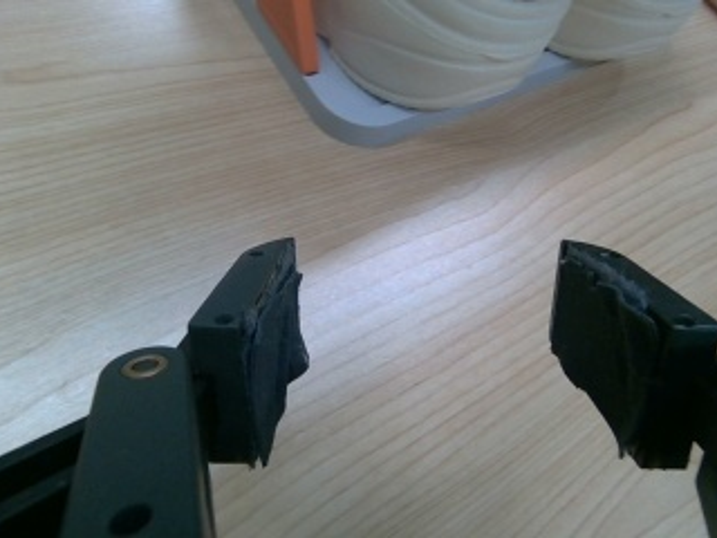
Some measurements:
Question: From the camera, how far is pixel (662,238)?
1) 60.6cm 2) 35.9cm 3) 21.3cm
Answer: 3

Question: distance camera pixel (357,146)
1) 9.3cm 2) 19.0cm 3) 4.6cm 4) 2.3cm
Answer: 2

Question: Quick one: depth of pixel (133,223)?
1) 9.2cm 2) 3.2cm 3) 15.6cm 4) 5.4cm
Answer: 3

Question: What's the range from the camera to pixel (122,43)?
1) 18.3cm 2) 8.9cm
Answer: 1

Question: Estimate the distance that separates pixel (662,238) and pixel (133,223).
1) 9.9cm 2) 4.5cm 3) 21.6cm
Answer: 3

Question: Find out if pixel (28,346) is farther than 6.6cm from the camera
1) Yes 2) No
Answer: 1

